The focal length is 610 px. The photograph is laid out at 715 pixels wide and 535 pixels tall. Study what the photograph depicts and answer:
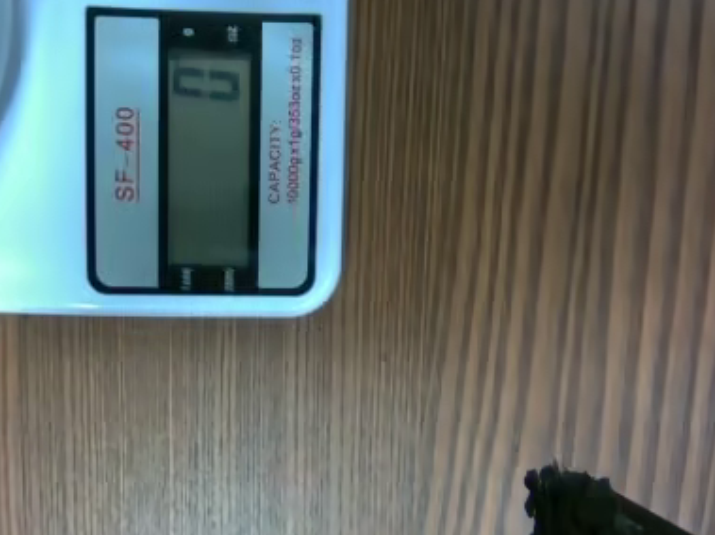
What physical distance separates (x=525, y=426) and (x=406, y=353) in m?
0.039

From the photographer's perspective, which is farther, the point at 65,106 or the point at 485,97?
the point at 485,97

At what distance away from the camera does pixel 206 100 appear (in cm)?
14.4

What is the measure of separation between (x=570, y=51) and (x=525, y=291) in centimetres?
6.4

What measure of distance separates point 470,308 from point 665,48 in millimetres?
84

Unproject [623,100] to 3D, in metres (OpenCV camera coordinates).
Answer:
(0.069, -0.044, 0.173)

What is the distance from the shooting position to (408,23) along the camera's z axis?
0.165 meters

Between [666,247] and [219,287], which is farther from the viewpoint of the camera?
[666,247]

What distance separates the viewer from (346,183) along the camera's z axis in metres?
0.167

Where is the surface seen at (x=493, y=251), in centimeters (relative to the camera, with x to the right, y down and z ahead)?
(3.6, -0.4, 17.3)

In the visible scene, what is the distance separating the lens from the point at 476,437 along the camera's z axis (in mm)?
177

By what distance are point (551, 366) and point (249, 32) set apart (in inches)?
4.68

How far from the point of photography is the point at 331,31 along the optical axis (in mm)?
149

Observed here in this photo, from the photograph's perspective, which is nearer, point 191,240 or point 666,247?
point 191,240

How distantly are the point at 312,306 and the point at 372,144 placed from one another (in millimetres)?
47

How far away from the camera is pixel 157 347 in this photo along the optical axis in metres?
0.166

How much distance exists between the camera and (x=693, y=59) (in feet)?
0.570

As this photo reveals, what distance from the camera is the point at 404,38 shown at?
0.543 feet

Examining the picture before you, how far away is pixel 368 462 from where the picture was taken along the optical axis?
0.175 metres

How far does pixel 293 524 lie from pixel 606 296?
10.8 cm

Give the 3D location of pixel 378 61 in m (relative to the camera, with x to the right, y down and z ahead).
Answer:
(0.005, -0.054, 0.165)
